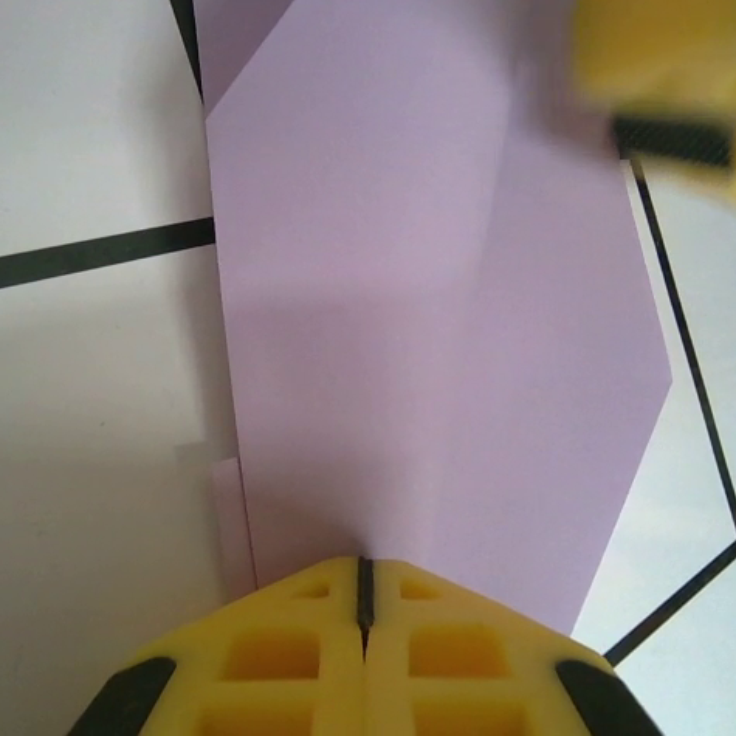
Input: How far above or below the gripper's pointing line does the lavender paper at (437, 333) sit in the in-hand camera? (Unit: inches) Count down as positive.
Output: -1.1
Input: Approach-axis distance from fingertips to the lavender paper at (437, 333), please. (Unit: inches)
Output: 1.3
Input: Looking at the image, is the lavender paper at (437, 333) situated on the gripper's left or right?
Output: right
